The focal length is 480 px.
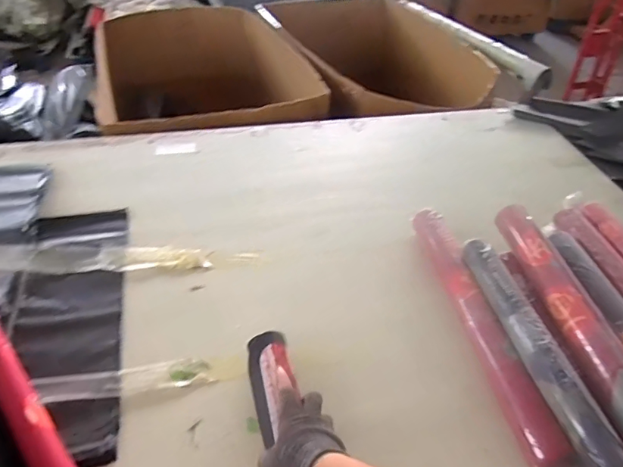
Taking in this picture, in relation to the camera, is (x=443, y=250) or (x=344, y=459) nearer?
(x=344, y=459)

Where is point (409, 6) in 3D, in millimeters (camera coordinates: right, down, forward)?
(452, -1036, 2212)

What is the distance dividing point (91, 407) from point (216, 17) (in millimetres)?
1672

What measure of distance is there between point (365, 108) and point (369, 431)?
3.237ft

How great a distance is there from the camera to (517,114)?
1321mm

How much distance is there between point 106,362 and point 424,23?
1904 mm

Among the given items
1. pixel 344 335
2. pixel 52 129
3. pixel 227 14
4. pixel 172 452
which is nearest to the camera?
pixel 172 452

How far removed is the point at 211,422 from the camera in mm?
624

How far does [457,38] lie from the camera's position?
1.919 meters

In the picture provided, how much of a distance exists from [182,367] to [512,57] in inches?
62.62

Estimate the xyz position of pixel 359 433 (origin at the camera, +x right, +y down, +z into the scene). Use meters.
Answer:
(0.071, 0.291, 0.684)

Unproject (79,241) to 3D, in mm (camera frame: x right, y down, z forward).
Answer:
(-415, 14, 879)

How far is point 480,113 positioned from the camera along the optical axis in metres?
1.329

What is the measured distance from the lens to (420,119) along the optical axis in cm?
130.8

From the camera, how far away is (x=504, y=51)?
1759 mm

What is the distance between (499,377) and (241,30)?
5.504 feet

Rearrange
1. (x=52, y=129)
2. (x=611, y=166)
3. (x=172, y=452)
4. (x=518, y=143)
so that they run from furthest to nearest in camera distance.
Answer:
1. (x=52, y=129)
2. (x=518, y=143)
3. (x=611, y=166)
4. (x=172, y=452)

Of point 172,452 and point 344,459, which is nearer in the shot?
point 344,459

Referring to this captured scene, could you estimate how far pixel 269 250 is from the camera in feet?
2.920

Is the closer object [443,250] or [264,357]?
[264,357]

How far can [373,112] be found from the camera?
4.590ft

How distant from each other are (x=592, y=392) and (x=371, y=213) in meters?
0.488

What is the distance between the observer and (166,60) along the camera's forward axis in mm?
2043
